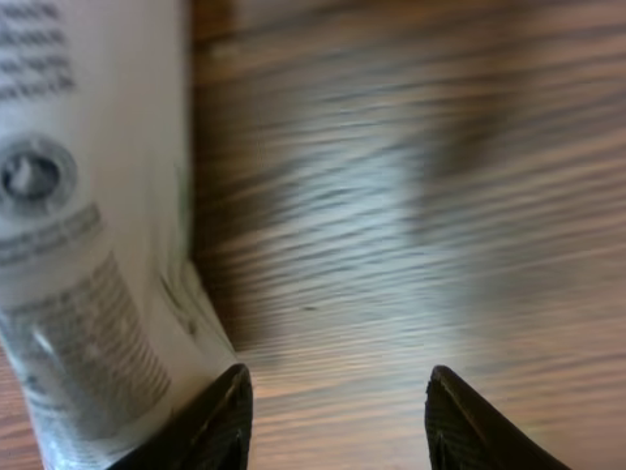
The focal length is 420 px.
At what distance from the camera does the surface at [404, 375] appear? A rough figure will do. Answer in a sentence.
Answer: From the viewpoint of this photo, the surface at [404, 375] is 0.15 m away.
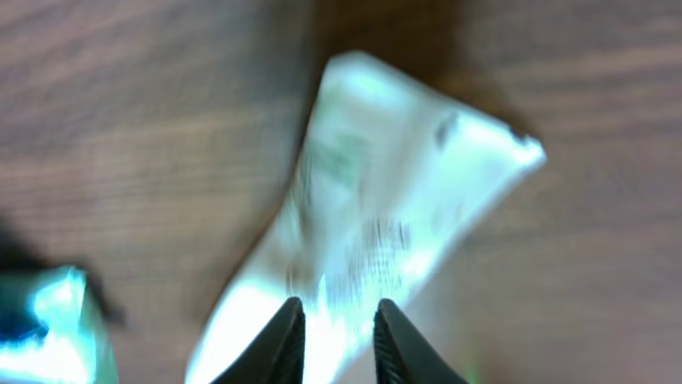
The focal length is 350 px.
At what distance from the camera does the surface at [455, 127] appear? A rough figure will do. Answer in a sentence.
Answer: From the viewpoint of this photo, the surface at [455, 127] is 0.11 m away.
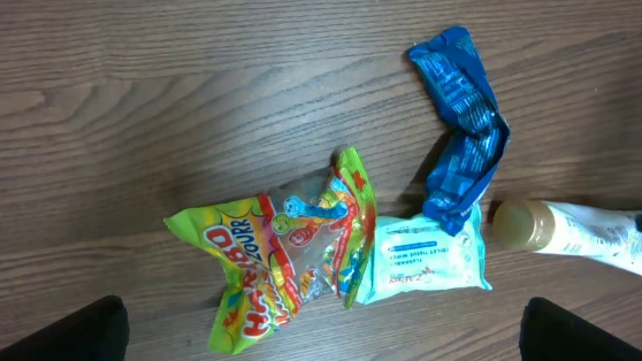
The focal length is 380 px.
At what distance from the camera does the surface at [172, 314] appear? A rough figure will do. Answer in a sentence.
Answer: From the viewpoint of this photo, the surface at [172, 314] is 0.32 m away.
